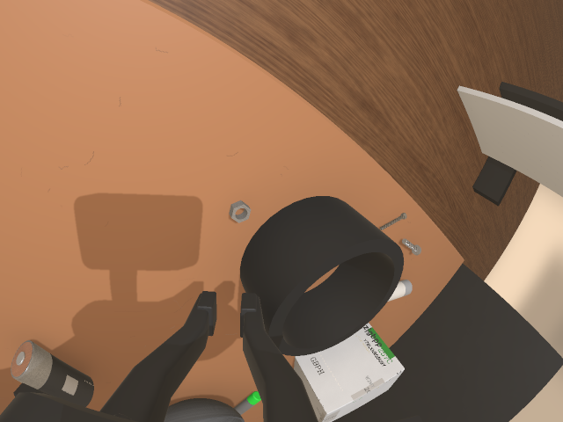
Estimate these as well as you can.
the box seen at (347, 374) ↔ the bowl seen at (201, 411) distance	146 mm.
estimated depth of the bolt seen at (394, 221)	207 mm.
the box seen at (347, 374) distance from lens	237 mm.
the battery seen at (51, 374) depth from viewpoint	115 mm.
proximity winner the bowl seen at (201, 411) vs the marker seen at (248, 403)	The bowl.
